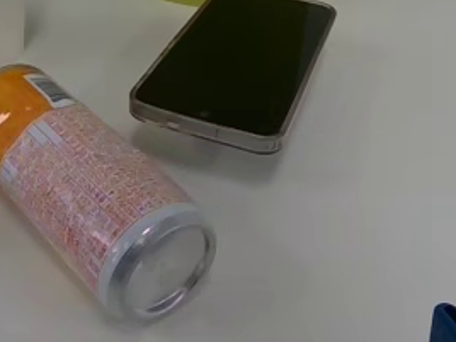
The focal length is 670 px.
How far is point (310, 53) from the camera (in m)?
0.375
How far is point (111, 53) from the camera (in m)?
0.441
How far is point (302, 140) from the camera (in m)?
0.376
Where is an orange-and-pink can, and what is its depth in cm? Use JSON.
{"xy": [114, 216], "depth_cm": 24.7}
